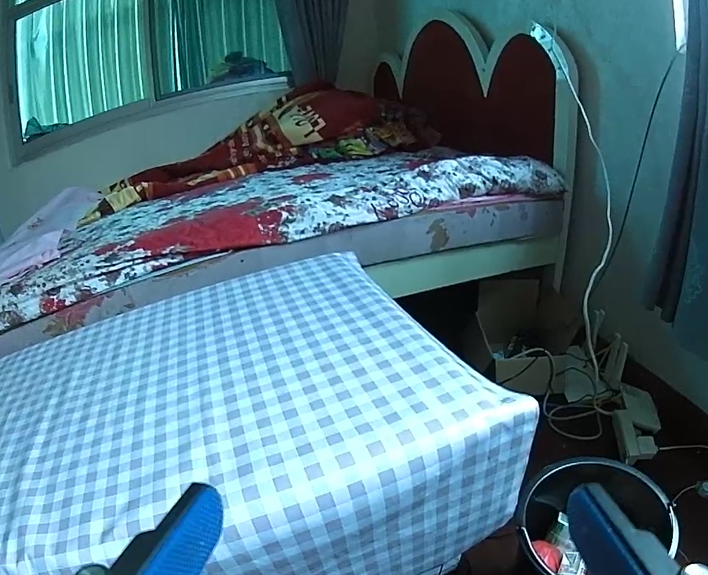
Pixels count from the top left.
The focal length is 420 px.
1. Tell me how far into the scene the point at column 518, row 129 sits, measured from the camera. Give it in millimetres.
About 1205 millimetres.
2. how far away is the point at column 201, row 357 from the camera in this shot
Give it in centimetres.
About 53.4 centimetres.
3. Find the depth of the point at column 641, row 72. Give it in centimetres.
About 77.2 centimetres.
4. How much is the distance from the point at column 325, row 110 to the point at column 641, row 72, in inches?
About 46.2 inches.
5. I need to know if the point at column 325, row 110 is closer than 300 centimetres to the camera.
Yes.
